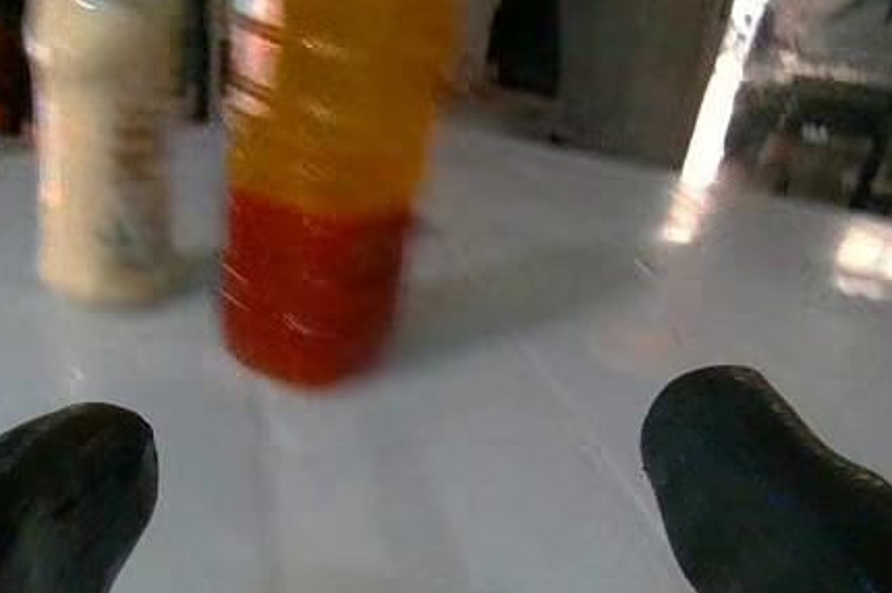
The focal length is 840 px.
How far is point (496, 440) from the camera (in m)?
0.29
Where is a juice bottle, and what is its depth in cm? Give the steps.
Location: (324, 135)
Edges: (229, 144), (426, 153)
Apparent span = √((426 - 229)² + (153 - 144)²) = 197 px
Actual span ≈ 5.6 cm
Depth = focal length × actual span / apparent span = 840 × 5.6 / 197 = 23.9 cm
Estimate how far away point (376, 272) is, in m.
0.25
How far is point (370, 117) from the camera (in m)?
0.22
